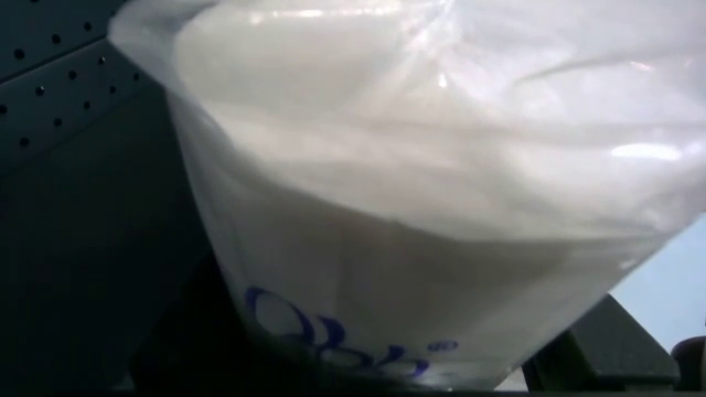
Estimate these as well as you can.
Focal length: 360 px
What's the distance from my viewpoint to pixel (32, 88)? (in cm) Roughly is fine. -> The camera is 24 cm from pixel (32, 88).
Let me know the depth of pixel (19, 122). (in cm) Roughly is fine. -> 23 cm or so.
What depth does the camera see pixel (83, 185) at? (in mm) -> Its depth is about 246 mm.
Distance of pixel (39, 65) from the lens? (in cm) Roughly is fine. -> Approximately 24 cm.
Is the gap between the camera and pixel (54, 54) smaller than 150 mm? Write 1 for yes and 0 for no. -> 0
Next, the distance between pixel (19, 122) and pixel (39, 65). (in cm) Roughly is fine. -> About 4 cm apart.
